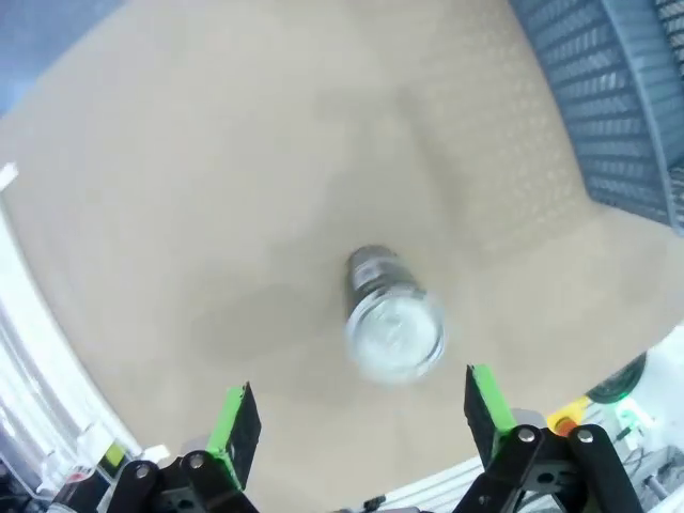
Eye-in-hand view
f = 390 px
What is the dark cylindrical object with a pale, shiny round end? It looks like a small jar or can.
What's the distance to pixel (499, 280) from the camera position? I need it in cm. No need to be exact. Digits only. 34
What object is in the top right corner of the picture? A plastic basket
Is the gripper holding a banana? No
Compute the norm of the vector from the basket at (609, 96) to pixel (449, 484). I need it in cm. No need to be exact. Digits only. 61
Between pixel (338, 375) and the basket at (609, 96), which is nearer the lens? basket at (609, 96)
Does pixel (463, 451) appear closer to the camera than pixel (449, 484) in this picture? Yes.
